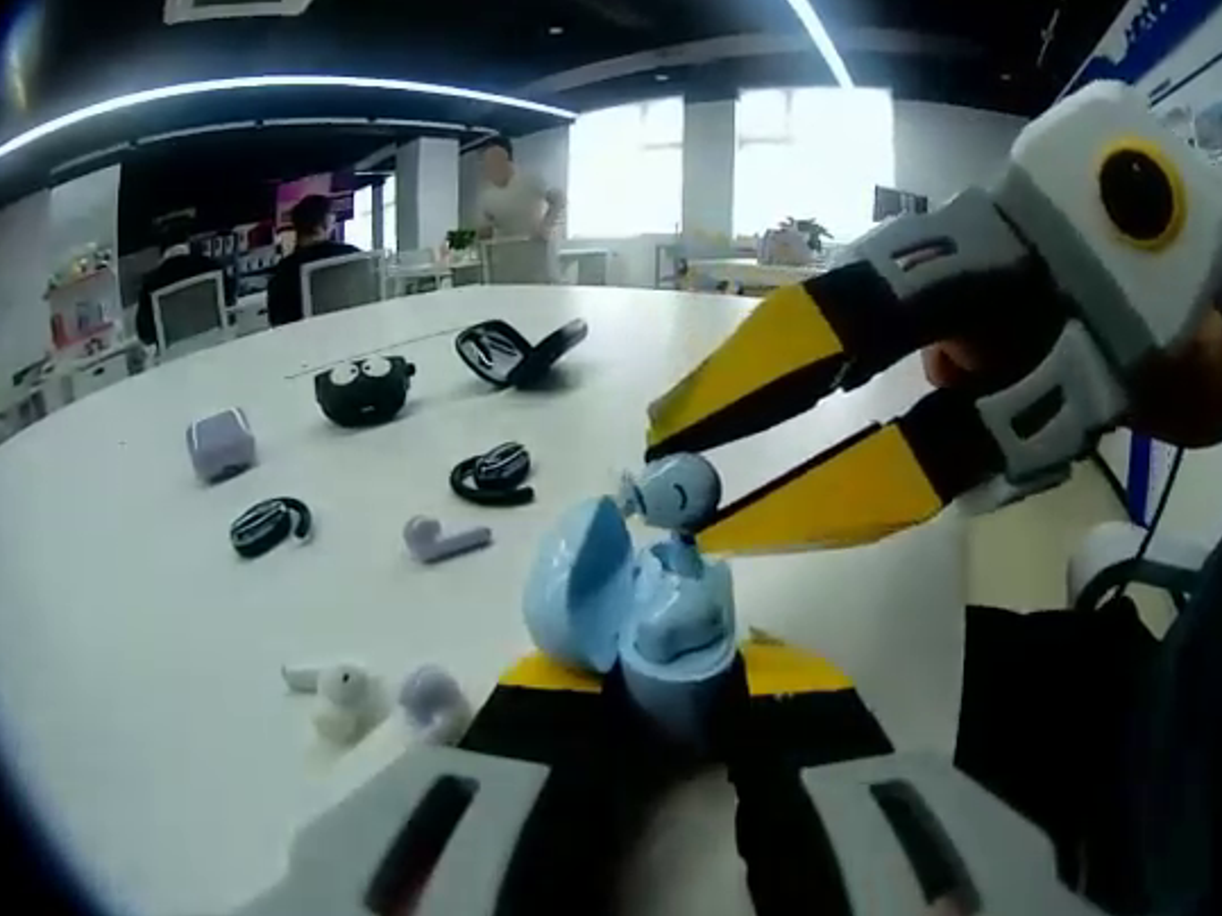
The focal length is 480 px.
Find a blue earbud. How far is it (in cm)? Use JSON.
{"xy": [676, 495], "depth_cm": 9.2}
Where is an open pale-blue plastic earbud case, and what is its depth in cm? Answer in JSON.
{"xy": [629, 617], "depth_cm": 8.7}
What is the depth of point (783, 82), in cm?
382.3
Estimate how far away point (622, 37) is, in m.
3.156
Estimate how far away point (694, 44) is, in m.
3.302
